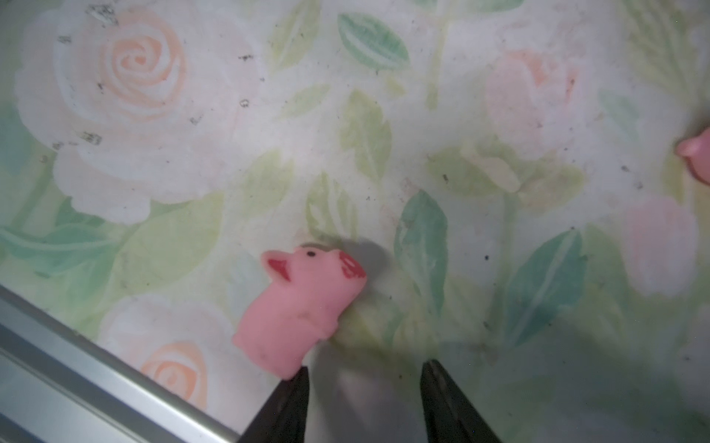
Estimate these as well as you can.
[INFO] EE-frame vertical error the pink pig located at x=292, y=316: Up 2.9cm
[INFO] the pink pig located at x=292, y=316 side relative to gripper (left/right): Left
